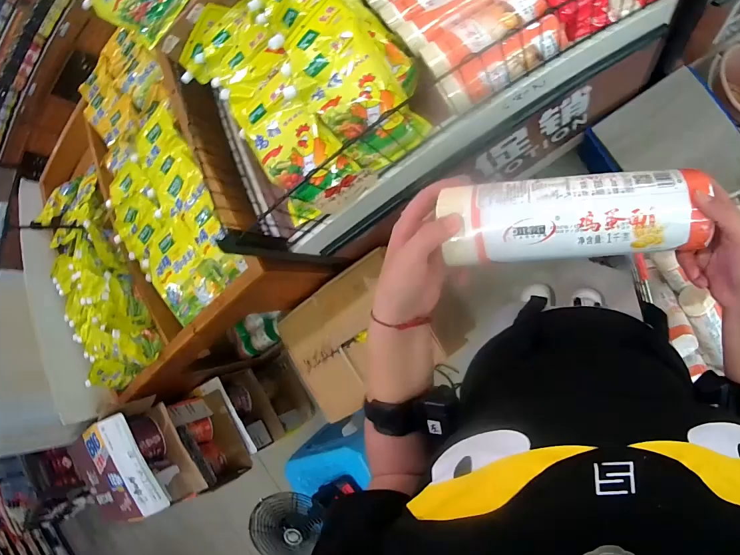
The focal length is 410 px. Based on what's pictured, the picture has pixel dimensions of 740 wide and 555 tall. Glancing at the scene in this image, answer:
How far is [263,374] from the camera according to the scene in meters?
1.707

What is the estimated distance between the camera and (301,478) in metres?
1.075

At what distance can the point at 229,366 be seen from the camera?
1449 millimetres

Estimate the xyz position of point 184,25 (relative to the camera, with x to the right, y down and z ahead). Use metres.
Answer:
(-0.419, -0.480, 0.662)

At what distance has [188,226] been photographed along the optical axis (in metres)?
0.905

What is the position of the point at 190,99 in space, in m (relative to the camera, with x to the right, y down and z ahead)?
(-0.454, -0.396, 0.848)

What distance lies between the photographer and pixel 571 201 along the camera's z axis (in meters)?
0.287

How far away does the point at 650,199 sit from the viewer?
0.849 feet

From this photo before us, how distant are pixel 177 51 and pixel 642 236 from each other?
2.996ft

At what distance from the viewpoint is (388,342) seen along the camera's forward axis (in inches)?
14.70

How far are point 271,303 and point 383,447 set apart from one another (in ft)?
2.337

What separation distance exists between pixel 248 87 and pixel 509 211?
25.54 inches

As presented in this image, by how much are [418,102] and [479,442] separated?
0.655 meters

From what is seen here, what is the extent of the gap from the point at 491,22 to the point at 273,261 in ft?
1.985

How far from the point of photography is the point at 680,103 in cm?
83.7

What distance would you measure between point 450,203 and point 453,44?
43.8 cm

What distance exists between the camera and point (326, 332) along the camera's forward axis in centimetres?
106.8

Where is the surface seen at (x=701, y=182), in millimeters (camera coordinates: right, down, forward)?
(263, -74, 243)
